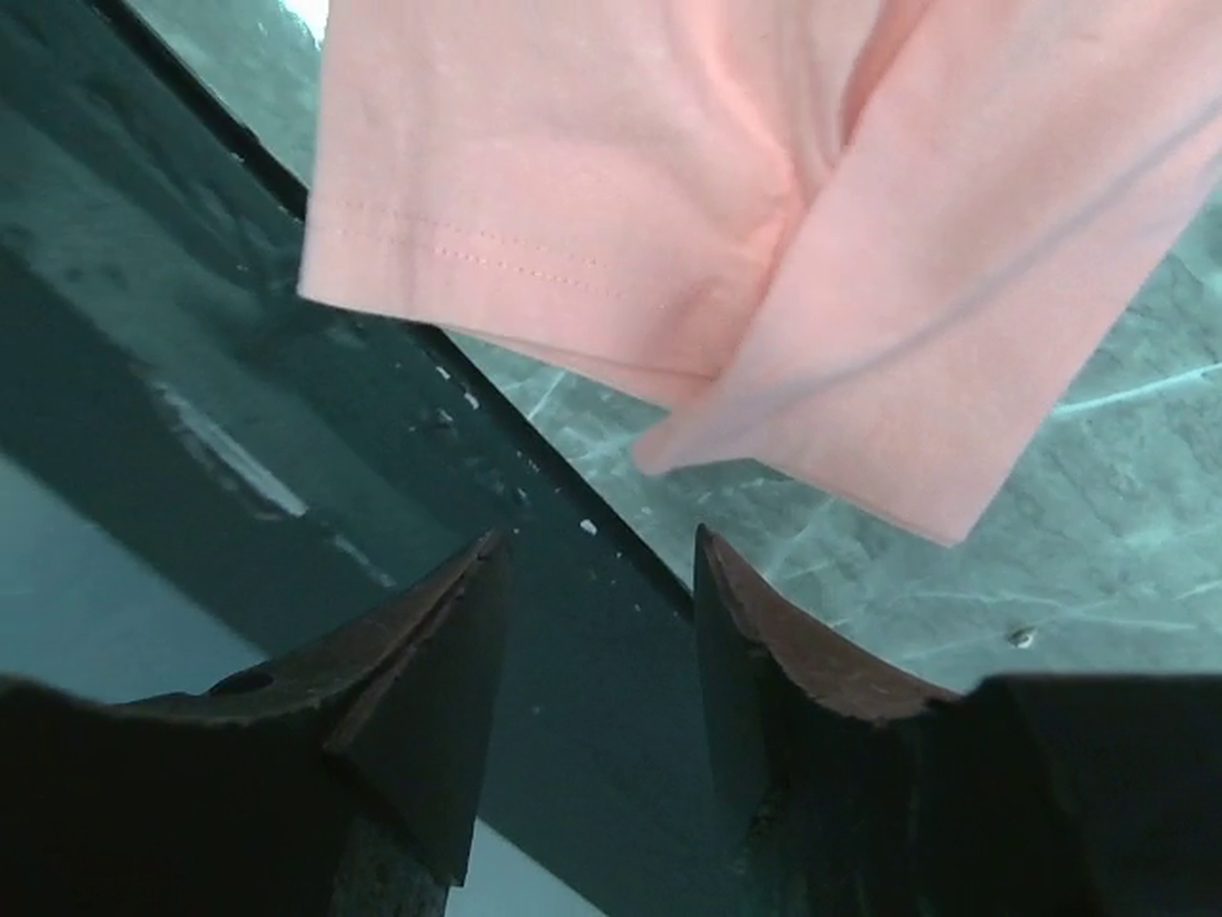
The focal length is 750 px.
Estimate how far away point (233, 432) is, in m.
0.215
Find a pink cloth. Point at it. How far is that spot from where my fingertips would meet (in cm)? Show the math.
Where the fingertips would meet: pixel (599, 548), depth ≈ 14.9 cm
Pink cloth: pixel (846, 230), depth ≈ 19.2 cm
Ahead = object depth - fingertip depth = 19.2 - 14.9 = 4.3 cm
Right of the fingertips ≈ 6.2 cm
Down from the fingertips ≈ -7.6 cm
Total distance = sqrt(ahead^2 + right^2 + down^2) = sqrt(4.3^2 + 6.2^2 + (-7.6)^2) = 10.7 cm
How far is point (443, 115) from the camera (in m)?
0.178
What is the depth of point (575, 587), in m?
0.239
